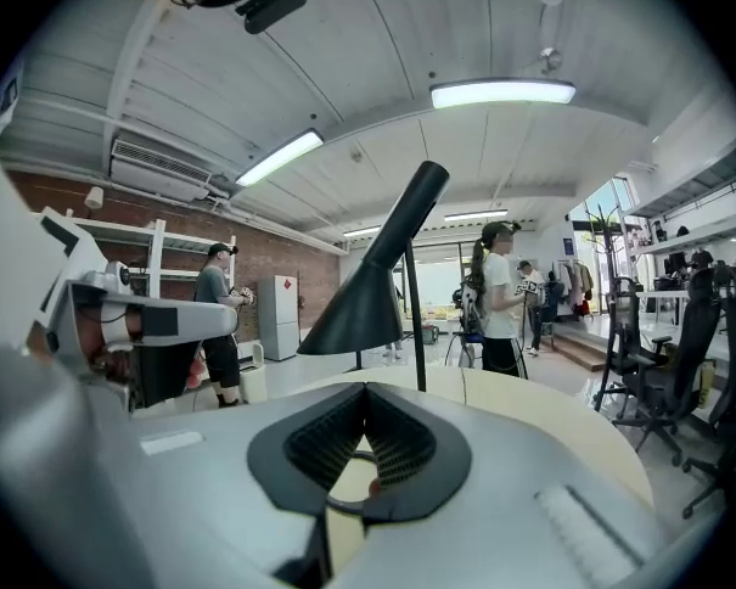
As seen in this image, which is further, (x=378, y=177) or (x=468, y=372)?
(x=378, y=177)

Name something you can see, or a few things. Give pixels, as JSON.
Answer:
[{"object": "thin upright stem", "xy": [415, 314]}]

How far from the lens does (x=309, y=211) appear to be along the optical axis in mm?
3217

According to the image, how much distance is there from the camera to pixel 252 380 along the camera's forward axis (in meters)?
1.42

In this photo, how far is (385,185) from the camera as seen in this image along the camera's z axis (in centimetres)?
254.0

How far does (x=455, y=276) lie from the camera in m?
4.21

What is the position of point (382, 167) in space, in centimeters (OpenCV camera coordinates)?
(19.0, -165.4, 211.0)

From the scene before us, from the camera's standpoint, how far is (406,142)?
166.9 cm

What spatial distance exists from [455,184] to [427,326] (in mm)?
2586

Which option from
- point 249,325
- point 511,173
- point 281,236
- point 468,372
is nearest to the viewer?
point 468,372

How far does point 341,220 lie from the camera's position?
11.403 feet

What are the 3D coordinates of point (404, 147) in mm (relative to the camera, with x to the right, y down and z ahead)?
(416, -1669, 1749)

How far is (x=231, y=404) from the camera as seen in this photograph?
1267 mm

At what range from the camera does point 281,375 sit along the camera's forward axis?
2.20 meters

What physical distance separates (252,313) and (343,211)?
8.166 feet

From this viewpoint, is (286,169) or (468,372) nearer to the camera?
(468,372)

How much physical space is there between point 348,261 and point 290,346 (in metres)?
2.67

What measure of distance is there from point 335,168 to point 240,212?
154.1 cm
